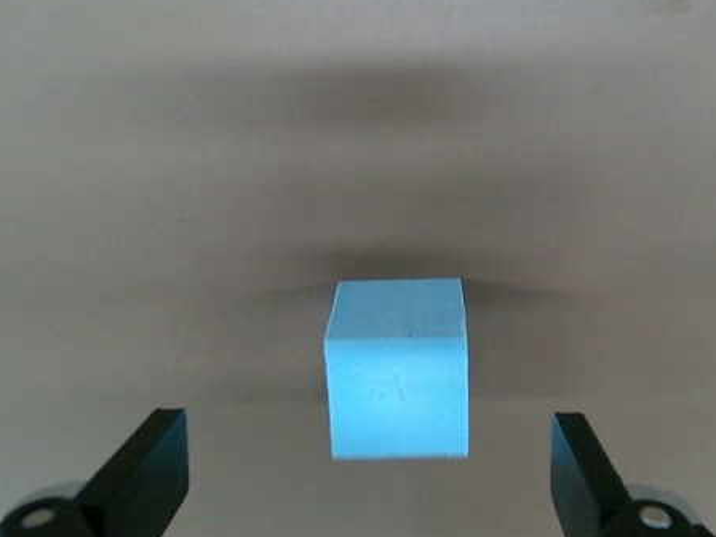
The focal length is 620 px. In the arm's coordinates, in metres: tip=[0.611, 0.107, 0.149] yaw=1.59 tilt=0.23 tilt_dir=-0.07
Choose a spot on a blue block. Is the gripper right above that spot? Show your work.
Blue block: at (397, 331)
Spot straight below the gripper: (394, 227)
Gap right in the picture ≈ 0.003 m
Gap up in the picture ≈ -0.020 m
Picture right, in the arm's axes = (cos(yaw), sin(yaw)) = (cos(1.59), sin(1.59)) = (-0.019, 1.000)
Picture up, in the arm's axes = (-sin(yaw), cos(yaw)) = (-1.000, -0.019)
Move = gap right × picture right + gap up × picture up = 0.003 × (-0.019, 1.000) + (-0.020) × (-1.000, -0.019) = (0.020, 0.003) m
Goal = tip + move = (0.611, 0.107) + (0.020, 0.003) = (0.631, 0.110) m
Distance to move = √(0.020² + 0.003²) = 0.02022 m
Lined up (within 0.02 m)? 0.02022 ≥ 0.02, so no
